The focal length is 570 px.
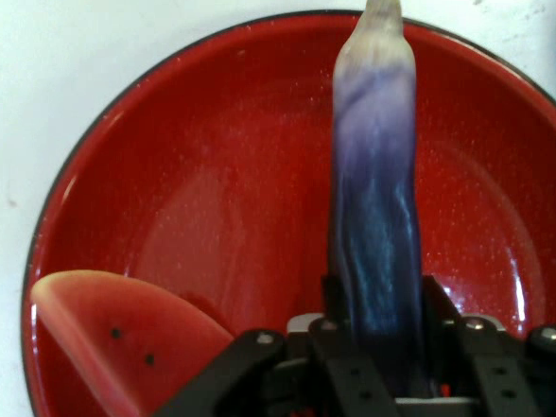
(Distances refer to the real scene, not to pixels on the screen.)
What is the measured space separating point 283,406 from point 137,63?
0.216m

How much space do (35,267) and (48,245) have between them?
0.035 feet

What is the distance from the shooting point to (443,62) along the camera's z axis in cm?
24.0

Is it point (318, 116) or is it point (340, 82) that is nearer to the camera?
point (340, 82)

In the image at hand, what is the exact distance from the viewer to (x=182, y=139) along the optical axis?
275 millimetres

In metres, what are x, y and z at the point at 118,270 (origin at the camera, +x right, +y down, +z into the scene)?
(-0.076, 0.030, 0.272)

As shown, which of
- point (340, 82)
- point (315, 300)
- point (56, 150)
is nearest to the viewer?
point (340, 82)

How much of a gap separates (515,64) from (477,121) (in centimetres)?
4.5

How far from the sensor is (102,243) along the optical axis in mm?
270

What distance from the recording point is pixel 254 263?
0.873 ft

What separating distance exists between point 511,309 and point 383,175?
11.7 cm

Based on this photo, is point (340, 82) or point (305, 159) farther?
point (305, 159)

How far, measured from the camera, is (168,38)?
29.7 centimetres

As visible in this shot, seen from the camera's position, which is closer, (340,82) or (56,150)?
(340,82)

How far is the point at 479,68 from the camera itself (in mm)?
234

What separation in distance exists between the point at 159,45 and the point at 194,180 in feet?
0.251

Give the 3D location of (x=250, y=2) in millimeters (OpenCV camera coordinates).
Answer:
(-14, -106, 295)

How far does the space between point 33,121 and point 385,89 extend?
204 millimetres

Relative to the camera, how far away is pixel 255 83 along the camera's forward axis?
0.891 feet

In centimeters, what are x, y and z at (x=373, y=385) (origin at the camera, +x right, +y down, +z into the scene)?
(1.7, 3.2, 10.5)

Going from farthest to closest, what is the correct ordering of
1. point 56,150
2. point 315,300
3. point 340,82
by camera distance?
point 56,150 → point 315,300 → point 340,82

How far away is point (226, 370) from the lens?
12.0 centimetres

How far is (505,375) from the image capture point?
10.7 cm
